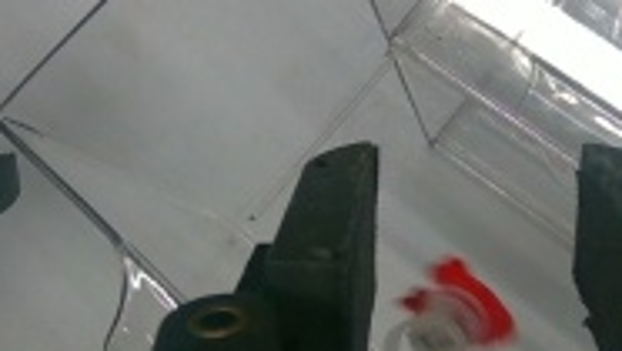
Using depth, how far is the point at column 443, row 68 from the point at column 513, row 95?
roughly 38 mm
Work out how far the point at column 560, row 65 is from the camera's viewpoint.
roughly 331 mm
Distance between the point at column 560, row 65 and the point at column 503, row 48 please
roughly 29 mm
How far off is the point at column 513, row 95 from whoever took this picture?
roughly 334 mm
